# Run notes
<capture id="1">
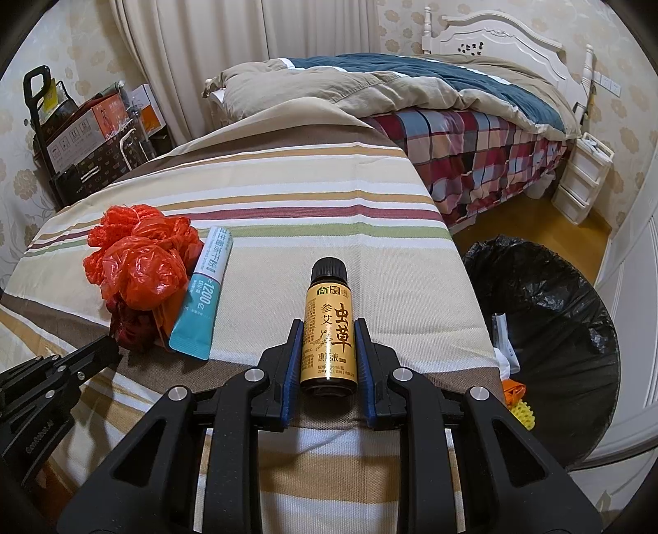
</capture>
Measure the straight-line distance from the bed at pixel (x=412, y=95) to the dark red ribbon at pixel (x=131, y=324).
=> 51.1 centimeters
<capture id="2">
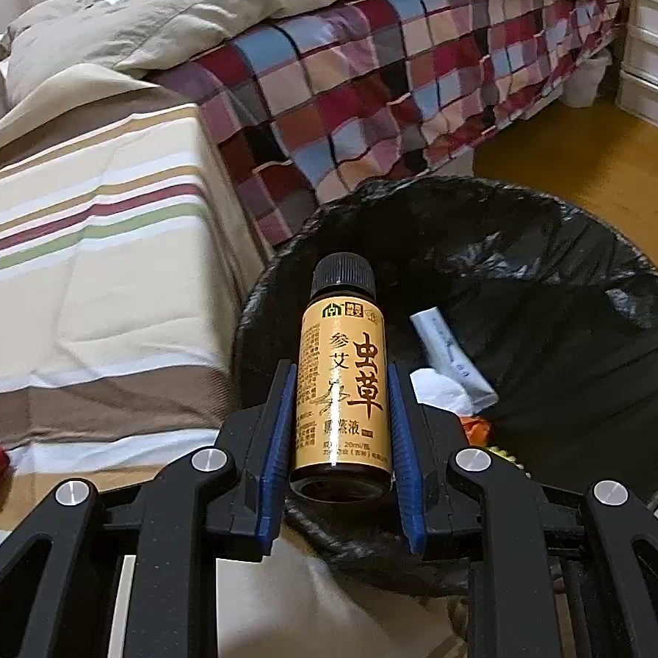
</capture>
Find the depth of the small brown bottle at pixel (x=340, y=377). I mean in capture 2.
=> 10.4 centimeters
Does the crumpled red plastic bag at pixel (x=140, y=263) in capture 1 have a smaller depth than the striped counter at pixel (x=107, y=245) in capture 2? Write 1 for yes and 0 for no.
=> 1
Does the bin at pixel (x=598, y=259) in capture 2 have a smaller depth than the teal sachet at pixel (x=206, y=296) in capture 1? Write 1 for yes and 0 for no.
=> 0
